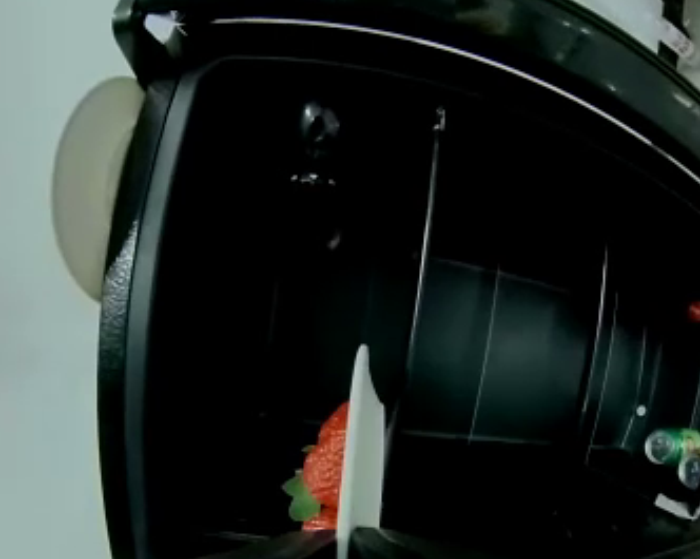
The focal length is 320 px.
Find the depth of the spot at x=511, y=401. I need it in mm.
around 467 mm
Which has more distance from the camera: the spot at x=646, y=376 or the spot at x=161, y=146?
the spot at x=646, y=376
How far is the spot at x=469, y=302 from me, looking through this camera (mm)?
around 480 mm
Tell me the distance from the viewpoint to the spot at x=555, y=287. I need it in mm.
around 494 mm
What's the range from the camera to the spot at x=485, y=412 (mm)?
around 462 mm
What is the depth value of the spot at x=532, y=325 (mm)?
around 486 mm
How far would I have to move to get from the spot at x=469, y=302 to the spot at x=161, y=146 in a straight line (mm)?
around 437 mm
